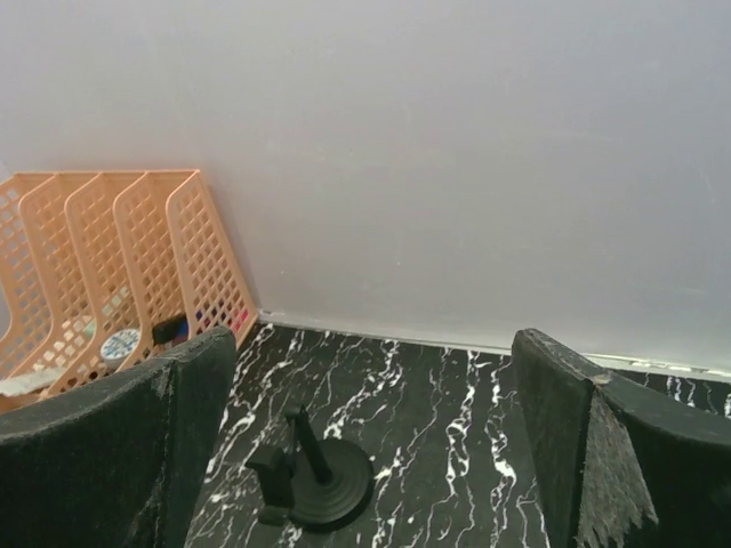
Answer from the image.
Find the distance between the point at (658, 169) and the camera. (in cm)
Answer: 50.0
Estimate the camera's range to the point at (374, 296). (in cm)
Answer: 74.9
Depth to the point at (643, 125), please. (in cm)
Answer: 48.1
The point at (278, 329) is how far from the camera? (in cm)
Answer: 82.4
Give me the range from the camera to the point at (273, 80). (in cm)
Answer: 59.3
